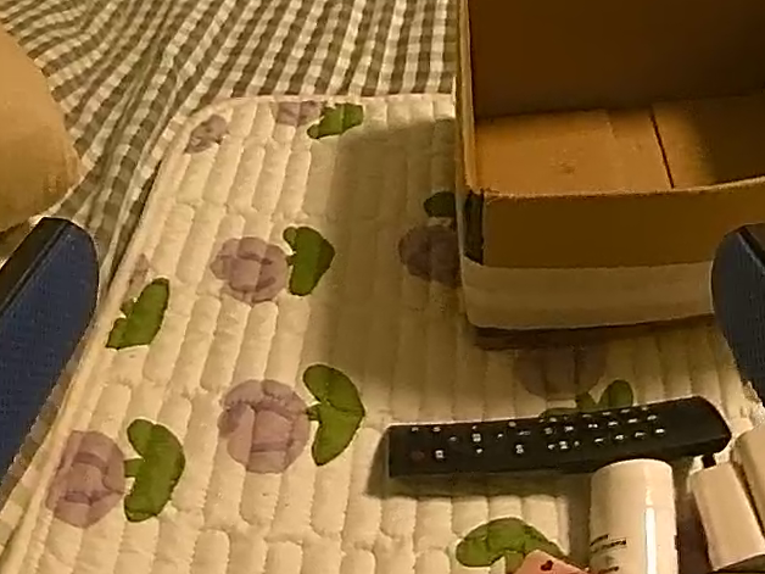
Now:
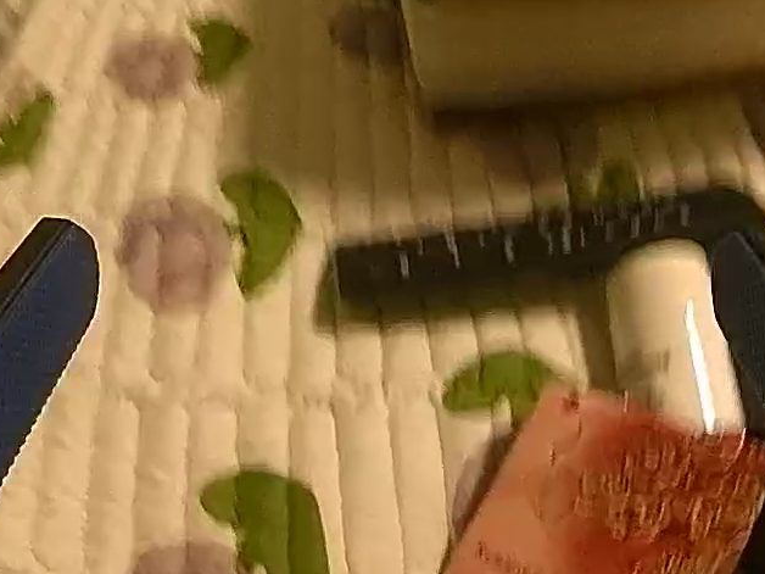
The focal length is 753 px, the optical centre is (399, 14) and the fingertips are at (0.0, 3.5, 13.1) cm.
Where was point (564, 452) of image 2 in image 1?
out of view
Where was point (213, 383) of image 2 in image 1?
[288, 526]
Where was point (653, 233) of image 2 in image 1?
[633, 441]
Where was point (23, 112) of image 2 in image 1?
[142, 294]
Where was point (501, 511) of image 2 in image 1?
out of view
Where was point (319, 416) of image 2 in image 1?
[364, 556]
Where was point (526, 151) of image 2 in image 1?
[547, 366]
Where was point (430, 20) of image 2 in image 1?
[478, 270]
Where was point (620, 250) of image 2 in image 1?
[605, 457]
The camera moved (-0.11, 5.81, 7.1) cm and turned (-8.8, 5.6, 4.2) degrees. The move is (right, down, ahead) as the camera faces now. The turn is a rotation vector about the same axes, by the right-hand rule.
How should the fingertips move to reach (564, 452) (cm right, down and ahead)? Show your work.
In image 1: out of view, so can't triangulate
Depth ≈ 16.7 cm
Right of the camera ≈ 4.3 cm
Down from the camera ≈ 11.3 cm
From the fingertips = (right, down, depth) - fingertips = (4.3, 11.3, 16.7) - (0.0, 3.5, 13.1) = (4.3, 7.8, 3.6) cm
Would the fingertips close on that exact spot? no
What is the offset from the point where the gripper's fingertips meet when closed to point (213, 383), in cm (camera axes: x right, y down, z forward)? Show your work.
In image 1: (288, 526)
Lens distortion: too large to triangulate
Depth ≈ 19.8 cm
Right of the camera ≈ -5.5 cm
Down from the camera ≈ 10.9 cm
From the fingertips = (right, down, depth) - fingertips = (-5.5, 10.9, 19.8) - (0.0, 3.5, 13.1) = (-5.5, 7.4, 6.7) cm
Would the fingertips close on that exact spot? no
